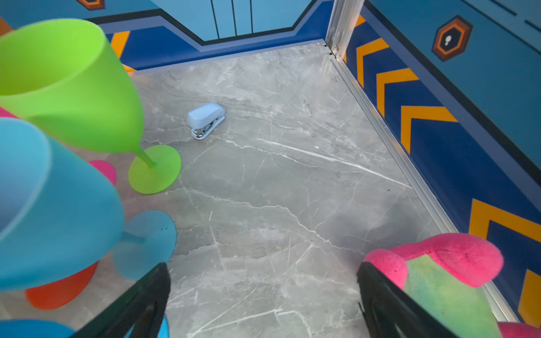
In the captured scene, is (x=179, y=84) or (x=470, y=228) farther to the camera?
(x=179, y=84)

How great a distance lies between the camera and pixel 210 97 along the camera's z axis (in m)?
0.344

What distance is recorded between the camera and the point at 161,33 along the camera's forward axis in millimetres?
365

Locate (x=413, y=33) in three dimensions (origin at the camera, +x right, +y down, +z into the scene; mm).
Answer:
(231, -190, 294)

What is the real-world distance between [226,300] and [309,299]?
91 mm

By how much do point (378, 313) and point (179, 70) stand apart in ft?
1.432

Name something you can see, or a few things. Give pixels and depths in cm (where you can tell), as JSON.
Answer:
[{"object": "light blue glass", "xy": [58, 204]}, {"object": "green glass", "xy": [73, 87]}, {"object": "small stapler", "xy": [207, 120], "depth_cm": 28.4}]

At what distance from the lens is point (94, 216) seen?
0.386 feet

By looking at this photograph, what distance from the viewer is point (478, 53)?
22.5cm

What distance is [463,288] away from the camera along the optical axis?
0.158 metres

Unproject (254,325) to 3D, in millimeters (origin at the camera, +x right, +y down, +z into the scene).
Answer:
(-11, 155, 197)

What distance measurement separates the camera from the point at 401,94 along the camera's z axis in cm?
33.2

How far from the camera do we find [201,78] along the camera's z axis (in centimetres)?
36.7

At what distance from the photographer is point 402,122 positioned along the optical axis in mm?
340

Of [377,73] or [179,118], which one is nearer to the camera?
[179,118]

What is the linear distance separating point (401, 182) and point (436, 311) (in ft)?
0.508

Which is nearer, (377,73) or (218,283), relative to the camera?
(218,283)

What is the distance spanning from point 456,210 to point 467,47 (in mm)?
206
